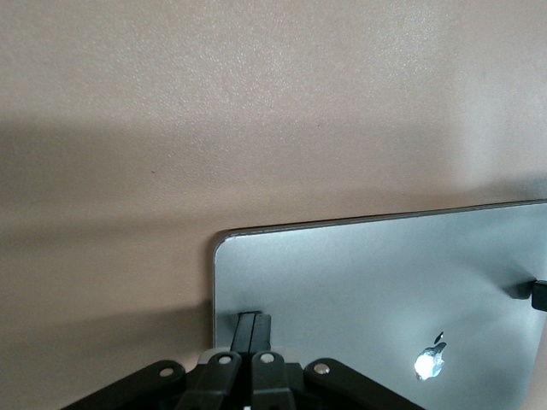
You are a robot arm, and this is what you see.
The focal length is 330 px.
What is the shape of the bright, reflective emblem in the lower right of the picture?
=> An apple with a bite missing
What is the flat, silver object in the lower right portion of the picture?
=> A closed laptop
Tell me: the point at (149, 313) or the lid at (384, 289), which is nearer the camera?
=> point at (149, 313)
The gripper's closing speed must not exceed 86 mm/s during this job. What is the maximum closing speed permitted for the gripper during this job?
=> The maximum permitted closing speed is 86 mm/s.
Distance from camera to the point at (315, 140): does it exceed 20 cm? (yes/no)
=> No
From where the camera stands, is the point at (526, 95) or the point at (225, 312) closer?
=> point at (225, 312)
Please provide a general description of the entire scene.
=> A silver laptop with an apple-shaped logo lies closed on a smooth, beige surface marked by soft shadows and reflections. Black gripper parts with visible screws extend into view from the bottom edge. A small black item is partly visible at the right edge.
